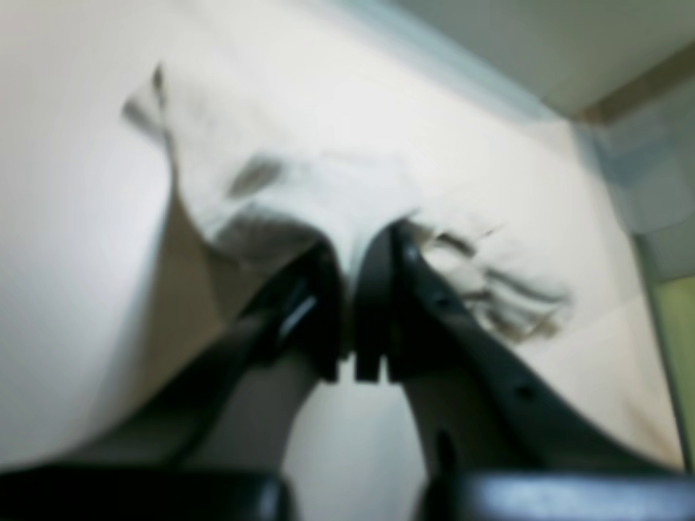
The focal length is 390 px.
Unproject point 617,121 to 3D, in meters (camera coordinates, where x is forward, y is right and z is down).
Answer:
(0.869, 0.611, -0.315)

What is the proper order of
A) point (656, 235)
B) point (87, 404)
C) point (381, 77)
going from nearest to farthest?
point (87, 404)
point (381, 77)
point (656, 235)

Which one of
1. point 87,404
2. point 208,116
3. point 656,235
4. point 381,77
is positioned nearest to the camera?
point 87,404

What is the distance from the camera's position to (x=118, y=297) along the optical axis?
0.299 meters

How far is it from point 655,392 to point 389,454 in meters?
0.573

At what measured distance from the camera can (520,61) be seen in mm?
703

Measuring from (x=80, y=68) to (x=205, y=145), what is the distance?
0.125 m

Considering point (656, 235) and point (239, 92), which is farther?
point (656, 235)

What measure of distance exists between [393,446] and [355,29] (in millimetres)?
531

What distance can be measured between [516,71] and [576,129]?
20.3 cm

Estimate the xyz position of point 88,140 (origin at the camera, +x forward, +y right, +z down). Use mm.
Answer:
(332, -215, -100)

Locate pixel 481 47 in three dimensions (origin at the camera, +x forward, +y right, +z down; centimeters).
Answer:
(68.3, 23.4, -37.2)

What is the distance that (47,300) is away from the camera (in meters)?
0.279

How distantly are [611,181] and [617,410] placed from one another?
484 mm

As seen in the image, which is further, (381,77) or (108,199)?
(381,77)

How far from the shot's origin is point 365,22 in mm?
566

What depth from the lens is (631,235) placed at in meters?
0.785

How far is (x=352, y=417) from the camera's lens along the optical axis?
34.8cm

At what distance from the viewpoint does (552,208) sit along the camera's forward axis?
0.661m

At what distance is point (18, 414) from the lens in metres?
0.250

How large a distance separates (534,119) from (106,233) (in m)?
0.724

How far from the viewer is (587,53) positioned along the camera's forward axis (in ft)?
2.229

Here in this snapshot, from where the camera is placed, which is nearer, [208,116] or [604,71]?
[208,116]
